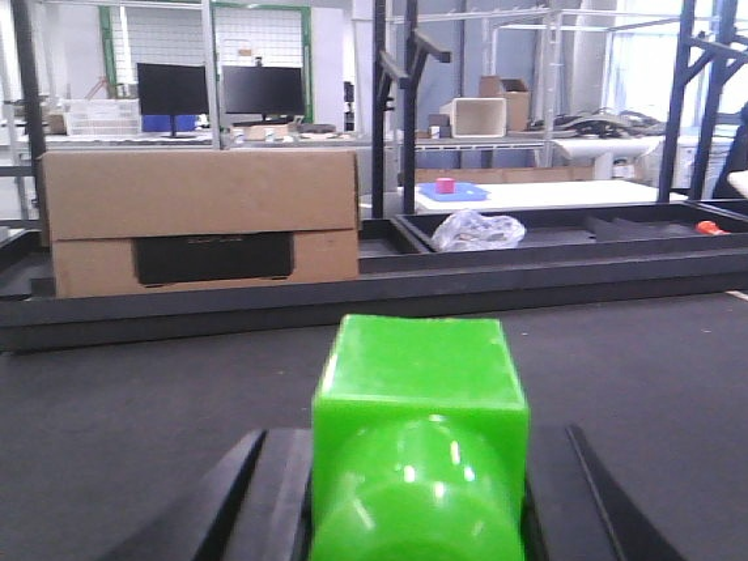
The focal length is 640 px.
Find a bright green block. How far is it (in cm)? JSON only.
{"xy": [419, 379], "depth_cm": 9.7}
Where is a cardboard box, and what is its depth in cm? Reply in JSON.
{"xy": [198, 216], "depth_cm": 96.8}
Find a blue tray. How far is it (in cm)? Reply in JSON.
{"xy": [451, 192], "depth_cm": 239.6}
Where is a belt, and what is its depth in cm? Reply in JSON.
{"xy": [132, 407], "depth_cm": 79.0}
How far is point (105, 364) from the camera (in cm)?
90.6
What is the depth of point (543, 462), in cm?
10.0
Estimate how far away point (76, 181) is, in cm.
91.5
